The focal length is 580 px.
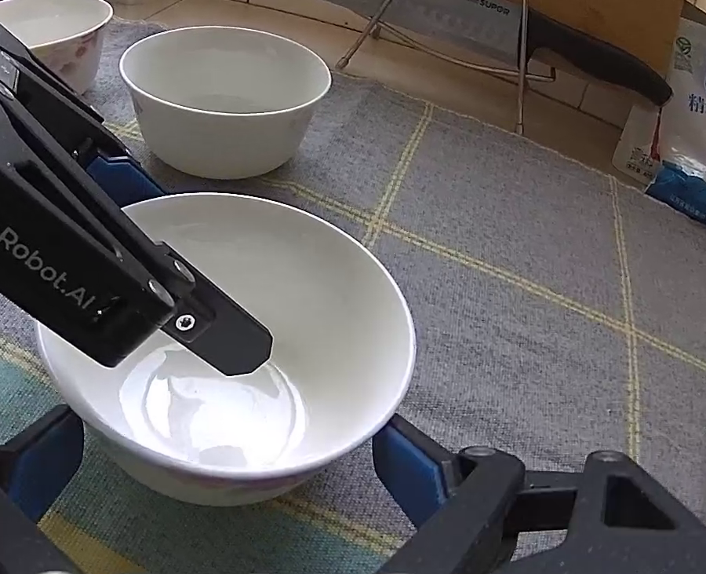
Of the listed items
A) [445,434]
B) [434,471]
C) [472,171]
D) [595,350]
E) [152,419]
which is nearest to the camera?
[434,471]

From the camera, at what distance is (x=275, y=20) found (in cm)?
49.3

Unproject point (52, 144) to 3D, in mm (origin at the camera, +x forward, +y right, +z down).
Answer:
(111, -64, -31)

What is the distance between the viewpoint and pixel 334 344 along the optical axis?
0.585 ft

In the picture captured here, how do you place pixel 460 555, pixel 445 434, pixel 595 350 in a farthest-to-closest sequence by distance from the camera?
pixel 595 350 > pixel 445 434 > pixel 460 555

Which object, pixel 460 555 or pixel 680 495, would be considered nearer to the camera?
pixel 460 555

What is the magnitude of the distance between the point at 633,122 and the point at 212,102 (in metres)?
0.34

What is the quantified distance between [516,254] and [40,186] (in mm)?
262

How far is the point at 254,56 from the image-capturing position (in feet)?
1.05

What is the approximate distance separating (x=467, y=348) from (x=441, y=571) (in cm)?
19.6

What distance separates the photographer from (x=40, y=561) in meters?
0.06

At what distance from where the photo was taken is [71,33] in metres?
0.33

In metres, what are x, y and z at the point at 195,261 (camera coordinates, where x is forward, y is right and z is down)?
(0.186, -0.051, -0.008)

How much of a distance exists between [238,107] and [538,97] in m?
0.29

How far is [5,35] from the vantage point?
158 millimetres

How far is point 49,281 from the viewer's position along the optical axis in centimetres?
9.2

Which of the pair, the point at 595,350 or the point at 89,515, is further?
the point at 595,350

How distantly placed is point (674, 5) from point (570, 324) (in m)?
0.30

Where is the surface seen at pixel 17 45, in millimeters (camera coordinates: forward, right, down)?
(163, -110, -84)

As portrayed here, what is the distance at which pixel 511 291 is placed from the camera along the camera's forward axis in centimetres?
28.9

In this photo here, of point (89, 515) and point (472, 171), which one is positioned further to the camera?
point (472, 171)

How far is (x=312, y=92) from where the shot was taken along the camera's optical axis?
0.30 metres

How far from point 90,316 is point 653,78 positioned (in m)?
0.43
